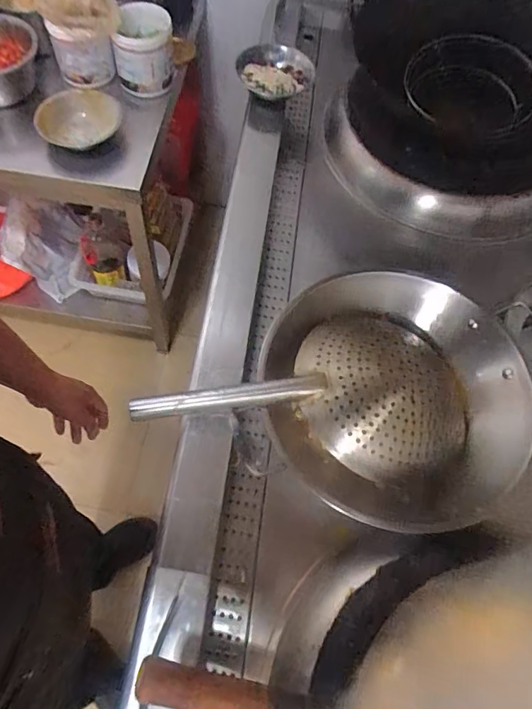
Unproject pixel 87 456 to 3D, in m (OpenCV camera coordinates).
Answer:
(-0.549, 0.314, 1.453)

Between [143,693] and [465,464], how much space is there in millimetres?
477

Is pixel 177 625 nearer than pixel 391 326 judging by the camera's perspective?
Yes

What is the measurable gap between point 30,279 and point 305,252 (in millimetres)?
969

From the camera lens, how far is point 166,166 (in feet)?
5.041

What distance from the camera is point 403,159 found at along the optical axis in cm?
126.2

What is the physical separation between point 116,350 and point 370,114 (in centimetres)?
107.6

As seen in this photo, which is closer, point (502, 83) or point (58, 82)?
point (502, 83)

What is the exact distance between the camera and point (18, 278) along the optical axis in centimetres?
148.9

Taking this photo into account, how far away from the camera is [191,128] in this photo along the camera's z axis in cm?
144.5

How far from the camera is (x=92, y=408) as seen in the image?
0.696 m

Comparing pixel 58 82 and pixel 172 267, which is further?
pixel 172 267

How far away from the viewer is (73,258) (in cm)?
140.5

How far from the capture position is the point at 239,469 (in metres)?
0.722

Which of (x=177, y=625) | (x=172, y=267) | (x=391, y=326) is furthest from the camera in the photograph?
(x=172, y=267)

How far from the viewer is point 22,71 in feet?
3.211

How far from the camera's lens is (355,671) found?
48.1 centimetres

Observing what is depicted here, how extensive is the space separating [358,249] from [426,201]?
0.497ft

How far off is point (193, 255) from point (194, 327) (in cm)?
24.3

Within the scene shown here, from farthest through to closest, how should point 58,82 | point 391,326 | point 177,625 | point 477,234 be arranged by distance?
point 58,82
point 477,234
point 391,326
point 177,625

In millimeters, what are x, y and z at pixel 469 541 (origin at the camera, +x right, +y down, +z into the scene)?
(250, 233, 616)

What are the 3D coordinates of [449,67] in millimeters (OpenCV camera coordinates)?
(366, -576, 1001)

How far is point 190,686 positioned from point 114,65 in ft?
3.523
